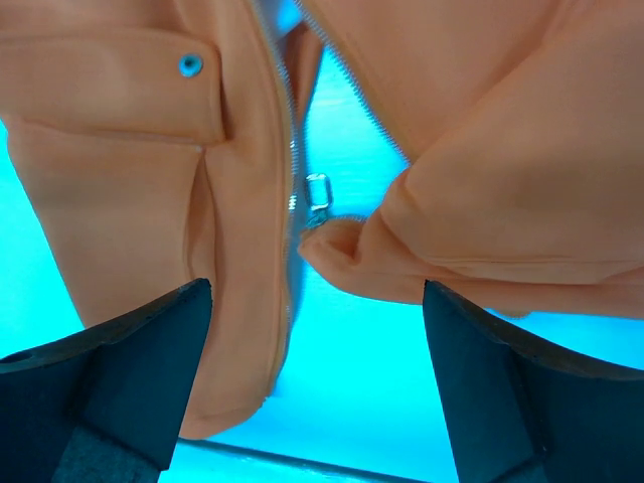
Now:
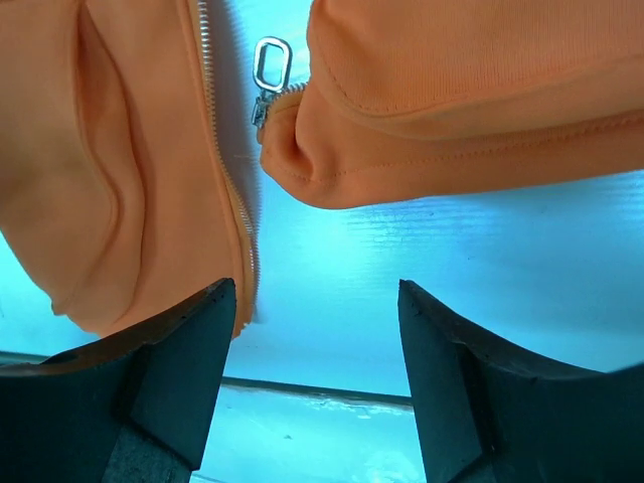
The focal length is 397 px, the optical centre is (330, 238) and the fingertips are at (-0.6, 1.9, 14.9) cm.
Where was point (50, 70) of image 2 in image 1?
[167, 201]
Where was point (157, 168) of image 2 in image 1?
[228, 275]
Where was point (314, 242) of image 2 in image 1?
[342, 337]
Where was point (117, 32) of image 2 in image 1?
[223, 178]
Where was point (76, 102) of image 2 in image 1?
[184, 226]
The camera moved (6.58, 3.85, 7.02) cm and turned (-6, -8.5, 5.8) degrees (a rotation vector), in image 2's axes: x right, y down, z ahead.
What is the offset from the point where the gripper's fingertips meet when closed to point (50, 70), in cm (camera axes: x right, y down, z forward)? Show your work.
Match in image 1: (167, 201)
Lens distortion: small
Corrected for the turn = (167, 201) rotated by (6, 8.5, -5.8) degrees = (226, 175)
Parallax in x = 226 - 50 = 176 px
Pixels from centre = 226 - 330 = -104 px
Depth = (focal length * move right - pixels from centre * move ahead) / parallax = (397 * 6.58 - (-104) * 7.02) / 176 = (2612.26 - (-730.08)) / 176 = 3342.34 / 176 = 19.0 cm
Right of the camera: about -13.6 cm
Down from the camera: about -8.2 cm
From the fingertips = (right, down, depth) - fingertips = (-13.6, -8.2, 19.0) - (-0.6, 1.9, 14.9) = (-13.0, -10.1, 4.1) cm
Would closing now pinch that exact spot? no
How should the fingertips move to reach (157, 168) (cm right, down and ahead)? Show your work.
Match in image 1: (228, 275)
Lens distortion: small
Corrected for the turn = (228, 275) rotated by (6, 8.5, -5.8) degrees = (291, 240)
Parallax in x = 291 - 157 = 134 px
Pixels from centre = 291 - 330 = -39 px
Depth = (focal length * move right - pixels from centre * move ahead) / parallax = (397 * 6.58 - (-39) * 7.02) / 134 = (2612.26 - (-273.78)) / 134 = 2886.04 / 134 = 21.5 cm
Right of the camera = (x - centre x) * depth / focal length = (157 - 330) * 21.5 / 397 = -9.4 cm
Down from the camera = (y - centre y) * depth / focal length = (168 - 238) * 21.5 / 397 = -3.8 cm
From the fingertips = (right, down, depth) - fingertips = (-9.4, -3.8, 21.5) - (-0.6, 1.9, 14.9) = (-8.8, -5.7, 6.6) cm
Would closing now pinch that exact spot? no
